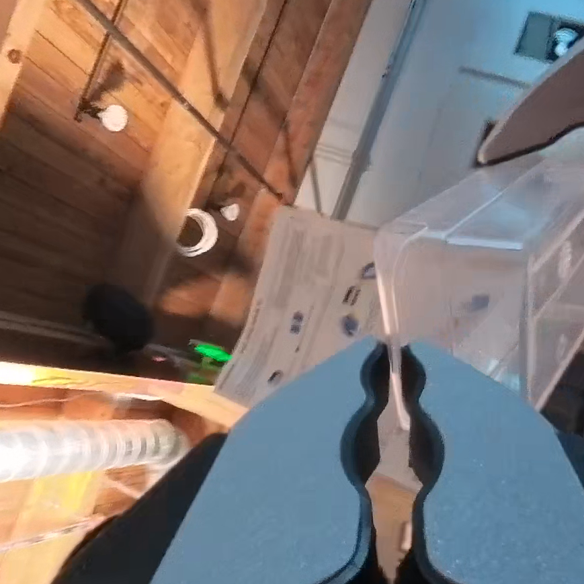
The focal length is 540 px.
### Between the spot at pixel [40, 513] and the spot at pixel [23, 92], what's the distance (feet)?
7.7 feet

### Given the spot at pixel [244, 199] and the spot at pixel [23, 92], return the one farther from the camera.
The spot at pixel [244, 199]

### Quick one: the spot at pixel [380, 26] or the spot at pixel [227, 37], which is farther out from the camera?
The spot at pixel [380, 26]

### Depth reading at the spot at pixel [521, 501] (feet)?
0.2 feet

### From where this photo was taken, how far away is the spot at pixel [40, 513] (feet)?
11.5 feet

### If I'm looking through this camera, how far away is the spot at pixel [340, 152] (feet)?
17.2 feet

